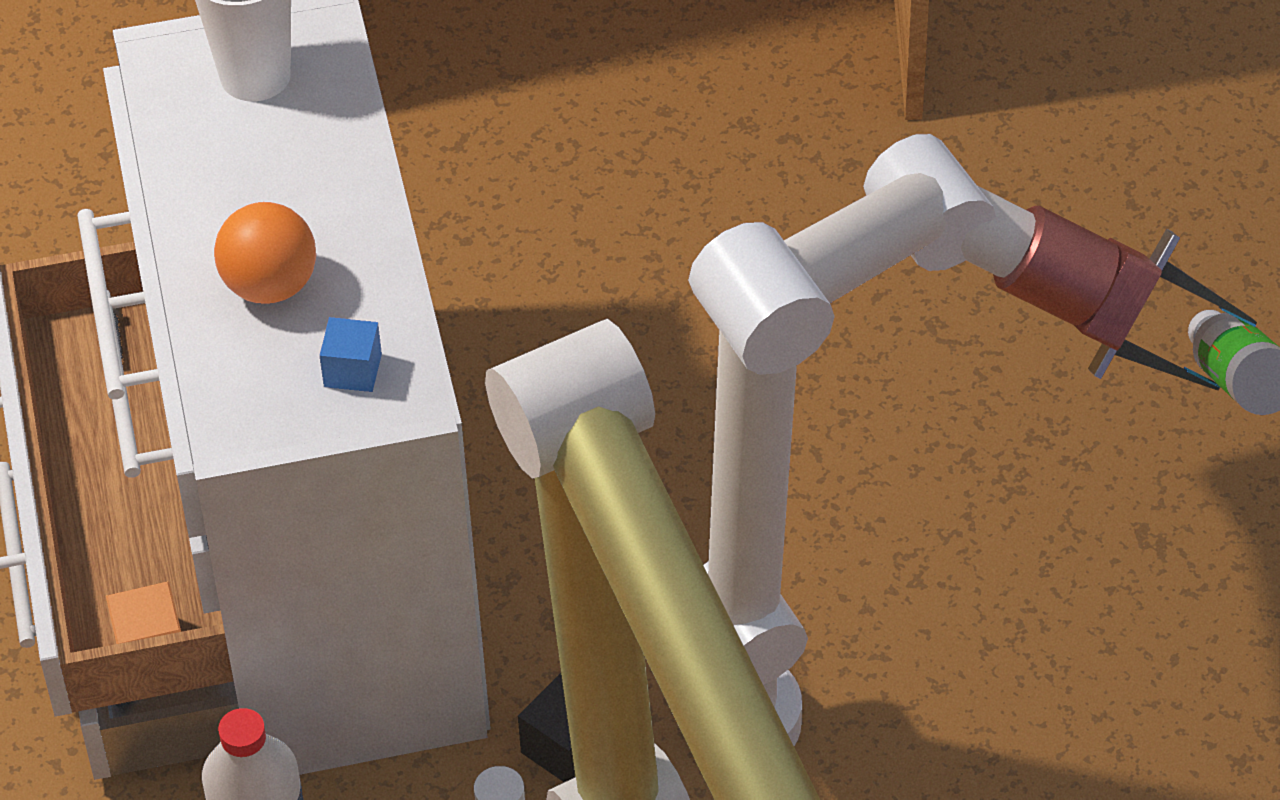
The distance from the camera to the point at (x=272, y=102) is 2.56 metres.
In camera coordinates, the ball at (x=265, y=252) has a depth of 2.40 metres.
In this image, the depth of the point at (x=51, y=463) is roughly 2.69 metres.
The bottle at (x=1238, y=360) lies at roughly 2.56 metres from the camera.
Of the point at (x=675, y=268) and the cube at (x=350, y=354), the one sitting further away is the point at (x=675, y=268).
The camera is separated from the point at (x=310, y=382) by 2.41 metres.
